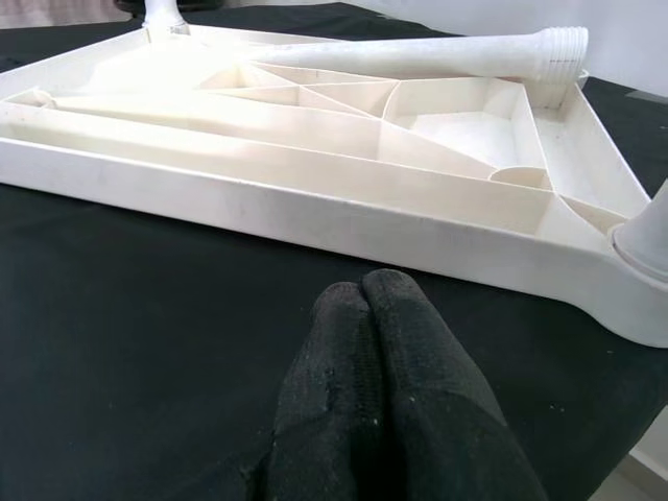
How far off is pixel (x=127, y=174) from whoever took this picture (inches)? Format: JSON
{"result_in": 8.0}
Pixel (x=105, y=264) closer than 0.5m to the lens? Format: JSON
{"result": true}
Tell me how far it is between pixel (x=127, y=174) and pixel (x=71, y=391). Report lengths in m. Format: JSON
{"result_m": 0.102}
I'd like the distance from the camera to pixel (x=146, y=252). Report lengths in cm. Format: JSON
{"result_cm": 20.1}
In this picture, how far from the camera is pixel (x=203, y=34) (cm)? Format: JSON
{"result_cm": 42.3}
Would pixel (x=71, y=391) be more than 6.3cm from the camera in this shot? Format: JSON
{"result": true}
